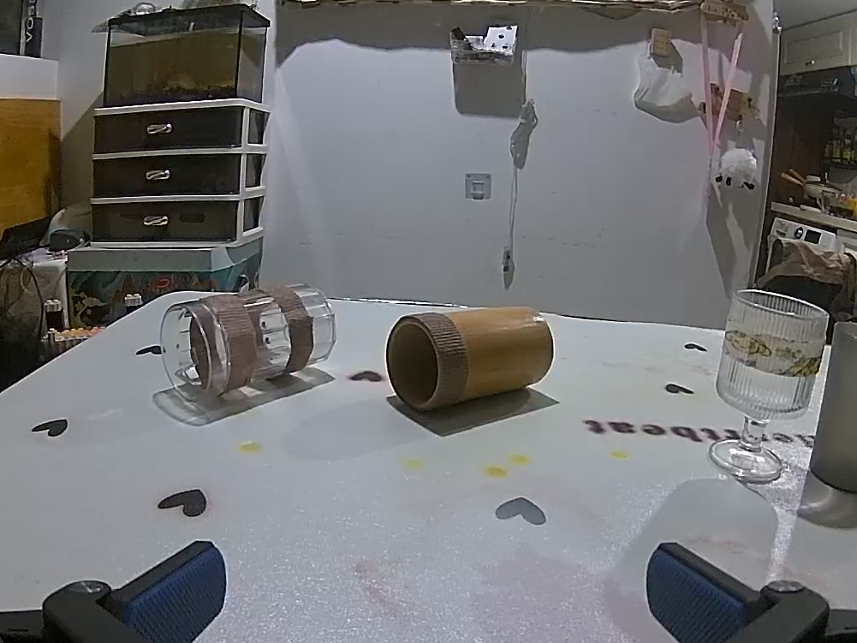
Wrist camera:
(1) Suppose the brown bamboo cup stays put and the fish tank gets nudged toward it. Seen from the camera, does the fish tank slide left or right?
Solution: right
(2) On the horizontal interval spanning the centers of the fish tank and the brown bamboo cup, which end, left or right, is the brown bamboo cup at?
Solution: right
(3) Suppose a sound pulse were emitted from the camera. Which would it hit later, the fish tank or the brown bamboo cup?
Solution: the fish tank
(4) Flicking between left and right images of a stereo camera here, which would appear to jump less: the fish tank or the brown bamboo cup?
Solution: the fish tank
